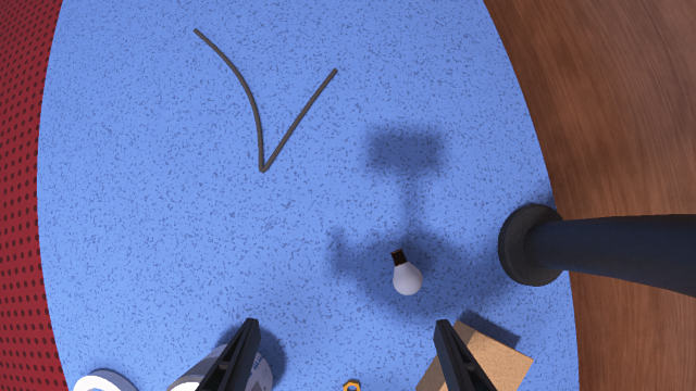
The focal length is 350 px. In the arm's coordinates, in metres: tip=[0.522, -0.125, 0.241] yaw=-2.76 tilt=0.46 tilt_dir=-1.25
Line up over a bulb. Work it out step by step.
Bulb: pixel (406, 274)
Spot straight below the gripper: (340, 282)
Error right in the picture: about 0.061 m
Error up in the picture: about 0.011 m
Picture right, in the arm's axes = (cos(yaw), sin(yaw)) = (cos(-2.76), sin(-2.76)) = (-0.928, -0.372)
Picture up, in the arm's axes = (-sin(yaw), cos(yaw)) = (0.372, -0.928)
Move = error right * picture right + error up * picture up = 0.061 * (-0.928, -0.372) + 0.011 * (0.372, -0.928) = (-0.053, -0.033) m
Goal = tip + move = (0.522, -0.125) + (-0.053, -0.033) = (0.469, -0.158) m
Distance to move = sqrt((-0.053)^2 + (-0.033)^2) = 0.062 m
Lined up already (within 0.02 m)? 0.062 >= 0.02, so no
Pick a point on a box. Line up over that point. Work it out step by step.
Box: pixel (489, 357)
Spot straight below the gripper: (340, 282)
Error right in the picture: about 0.138 m
Error up in the picture: about -0.069 m
Picture right, in the arm's axes = (cos(yaw), sin(yaw)) = (cos(-2.76), sin(-2.76)) = (-0.928, -0.372)
Picture up, in the arm's axes = (-sin(yaw), cos(yaw)) = (0.372, -0.928)
Move = error right * picture right + error up * picture up = 0.138 * (-0.928, -0.372) + (-0.069) * (0.372, -0.928) = (-0.154, 0.013) m
Goal = tip + move = (0.522, -0.125) + (-0.154, 0.013) = (0.368, -0.112) m
Distance to move = sqrt((-0.154)^2 + 0.013^2) = 0.155 m
Lined up already (within 0.02 m)? 0.155 >= 0.02, so no
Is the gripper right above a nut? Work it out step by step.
Nut: pixel (351, 383)
Spot straight below the gripper: (340, 282)
Error right in the picture: about 0.013 m
Error up in the picture: about -0.104 m
Picture right, in the arm's axes = (cos(yaw), sin(yaw)) = (cos(-2.76), sin(-2.76)) = (-0.928, -0.372)
Picture up, in the arm's axes = (-sin(yaw), cos(yaw)) = (0.372, -0.928)
Move = error right * picture right + error up * picture up = 0.013 * (-0.928, -0.372) + (-0.104) * (0.372, -0.928) = (-0.051, 0.092) m
Goal = tip + move = (0.522, -0.125) + (-0.051, 0.092) = (0.471, -0.033) m
Distance to move = sqrt((-0.051)^2 + 0.092^2) = 0.105 m
Lined up (within 0.02 m)? 0.105 >= 0.02, so no
